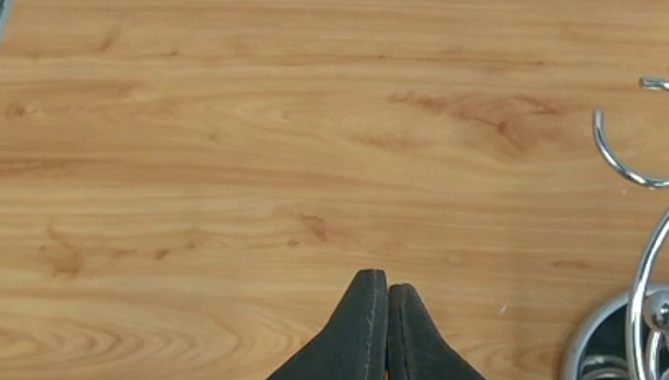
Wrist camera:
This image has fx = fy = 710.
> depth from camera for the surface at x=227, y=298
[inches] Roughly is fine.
about 20 inches
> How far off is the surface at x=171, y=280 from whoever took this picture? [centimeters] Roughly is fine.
about 52 centimeters
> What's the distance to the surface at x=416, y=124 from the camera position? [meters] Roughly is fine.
about 0.54 meters
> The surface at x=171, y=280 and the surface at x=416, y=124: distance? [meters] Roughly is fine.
about 0.21 meters
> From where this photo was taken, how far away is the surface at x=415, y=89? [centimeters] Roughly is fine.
about 56 centimeters
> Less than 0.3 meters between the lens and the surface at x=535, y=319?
no
